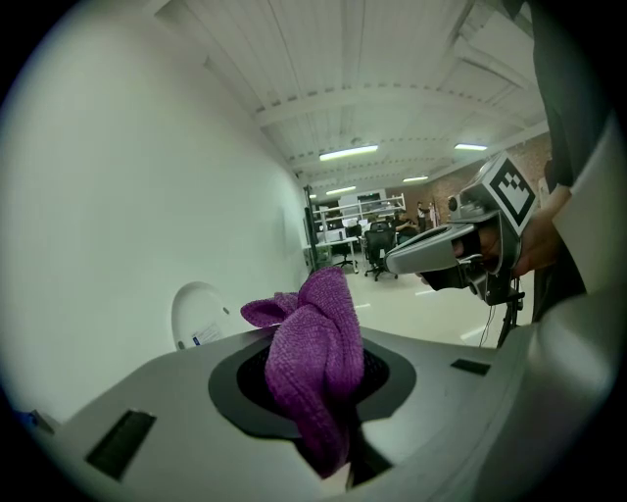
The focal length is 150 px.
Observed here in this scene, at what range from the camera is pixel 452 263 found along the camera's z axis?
0.343 feet

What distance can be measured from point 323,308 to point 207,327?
65.8 cm

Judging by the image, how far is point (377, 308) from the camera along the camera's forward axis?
5.911ft

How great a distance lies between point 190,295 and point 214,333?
18.5 cm

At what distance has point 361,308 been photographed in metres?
1.898

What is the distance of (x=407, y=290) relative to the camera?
6.466 ft

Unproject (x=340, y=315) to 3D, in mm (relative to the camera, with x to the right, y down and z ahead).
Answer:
(13, 33, 71)

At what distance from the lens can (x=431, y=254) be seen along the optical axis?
0.117 metres

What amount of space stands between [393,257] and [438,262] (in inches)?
1.78

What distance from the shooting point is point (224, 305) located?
614 mm

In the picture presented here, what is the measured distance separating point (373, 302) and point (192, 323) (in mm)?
2057

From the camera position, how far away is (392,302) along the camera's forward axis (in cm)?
182.8

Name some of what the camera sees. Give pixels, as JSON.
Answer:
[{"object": "purple cloth", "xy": [319, 369]}]

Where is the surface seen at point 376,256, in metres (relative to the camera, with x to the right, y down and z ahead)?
(1.149, 0.130, 2.586)

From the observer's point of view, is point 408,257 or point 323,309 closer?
point 323,309

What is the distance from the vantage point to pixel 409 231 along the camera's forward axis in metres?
3.043
